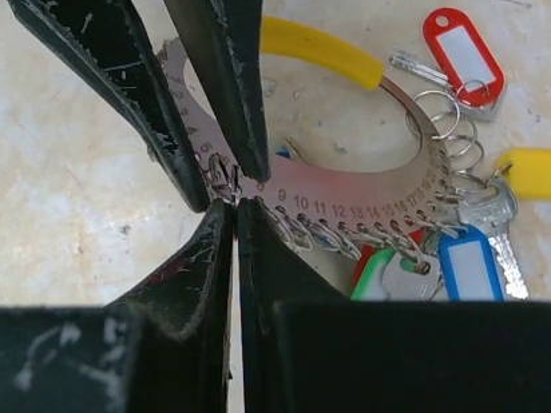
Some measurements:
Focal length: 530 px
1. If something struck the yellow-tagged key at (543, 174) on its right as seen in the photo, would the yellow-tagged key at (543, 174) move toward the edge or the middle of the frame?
the middle
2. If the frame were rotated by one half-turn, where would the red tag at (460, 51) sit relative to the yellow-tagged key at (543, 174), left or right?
right
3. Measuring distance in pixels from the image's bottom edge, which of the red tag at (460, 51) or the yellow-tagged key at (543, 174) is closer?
the yellow-tagged key
